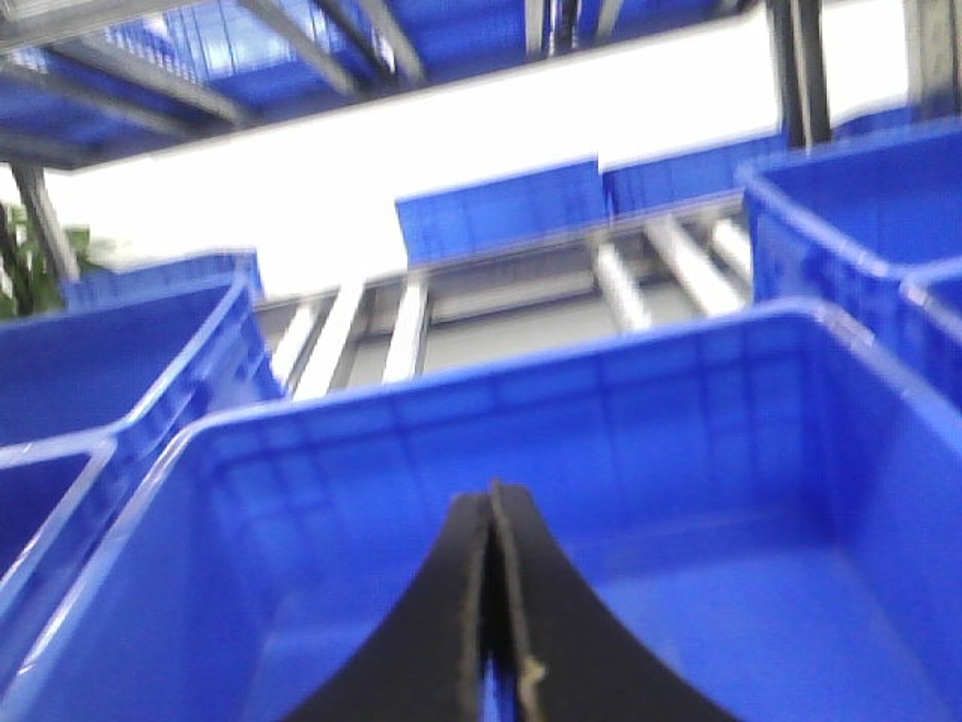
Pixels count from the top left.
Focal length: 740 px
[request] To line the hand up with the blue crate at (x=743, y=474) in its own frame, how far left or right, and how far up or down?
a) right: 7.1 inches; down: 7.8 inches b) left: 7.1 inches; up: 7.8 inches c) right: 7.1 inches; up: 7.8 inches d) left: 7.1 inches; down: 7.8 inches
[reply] a
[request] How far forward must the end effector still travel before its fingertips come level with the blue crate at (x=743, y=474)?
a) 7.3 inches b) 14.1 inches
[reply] b
